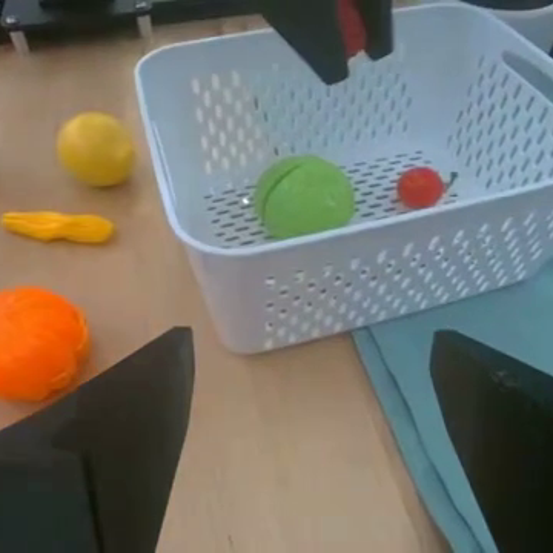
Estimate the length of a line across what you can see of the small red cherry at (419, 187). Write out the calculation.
Real size: about 2.5 cm
Edge pixels: (403, 203), (436, 171)
Size in the image = sqrt((436 - 403)^2 + (203 - 171)^2) = 46 px
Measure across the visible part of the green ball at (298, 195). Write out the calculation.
Real size: about 5.2 cm
Edge pixels: (252, 204), (352, 185)
Size in the image = sqrt((352 - 252)^2 + (204 - 185)^2) = 102 px
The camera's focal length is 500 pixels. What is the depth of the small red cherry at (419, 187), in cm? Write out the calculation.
Distance from the camera = focal length * real size / size in the image = 500 * 2.5 / 46 = 27.2 cm
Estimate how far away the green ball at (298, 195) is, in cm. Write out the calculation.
Distance from the camera = focal length * real size / size in the image = 500 * 5.2 / 102 = 25.5 cm
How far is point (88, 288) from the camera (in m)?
0.266
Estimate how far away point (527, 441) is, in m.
0.075
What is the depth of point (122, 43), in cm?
43.5
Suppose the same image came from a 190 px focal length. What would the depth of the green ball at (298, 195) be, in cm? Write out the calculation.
Distance from the camera = focal length * real size / size in the image = 190 * 5.2 / 102 = 9.7 cm
